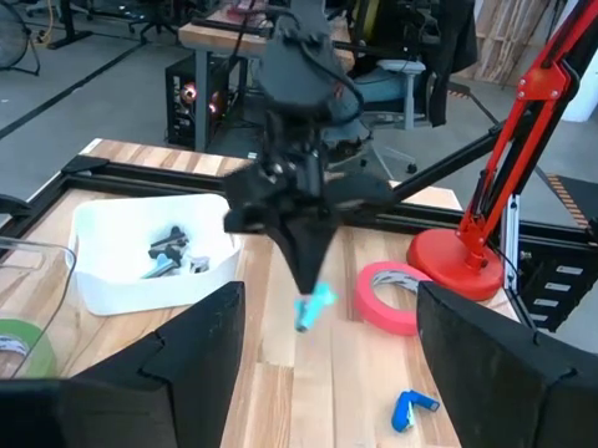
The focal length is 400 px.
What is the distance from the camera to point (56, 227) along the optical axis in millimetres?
597

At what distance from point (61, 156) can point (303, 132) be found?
250.3 cm

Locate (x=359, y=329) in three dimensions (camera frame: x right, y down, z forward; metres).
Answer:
(0.078, 0.135, 0.518)

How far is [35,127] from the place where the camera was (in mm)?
2634

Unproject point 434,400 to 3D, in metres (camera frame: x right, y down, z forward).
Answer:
(0.147, 0.191, 0.435)

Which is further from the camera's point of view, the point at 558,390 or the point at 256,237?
the point at 256,237

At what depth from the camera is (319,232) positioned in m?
0.386

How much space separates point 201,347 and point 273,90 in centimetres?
29.2

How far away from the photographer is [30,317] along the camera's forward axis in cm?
46.4

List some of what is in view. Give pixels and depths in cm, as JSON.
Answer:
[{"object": "stapler", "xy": [317, 303], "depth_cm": 42.2}]

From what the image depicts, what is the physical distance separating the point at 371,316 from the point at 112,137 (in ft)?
8.508

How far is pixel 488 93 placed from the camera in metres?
4.433

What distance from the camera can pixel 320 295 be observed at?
0.425 m

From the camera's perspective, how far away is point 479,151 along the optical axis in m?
0.603

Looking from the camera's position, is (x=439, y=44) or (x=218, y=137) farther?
(x=218, y=137)

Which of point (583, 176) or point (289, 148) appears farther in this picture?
point (583, 176)

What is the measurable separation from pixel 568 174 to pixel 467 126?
895mm

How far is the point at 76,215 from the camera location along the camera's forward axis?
1.643 feet
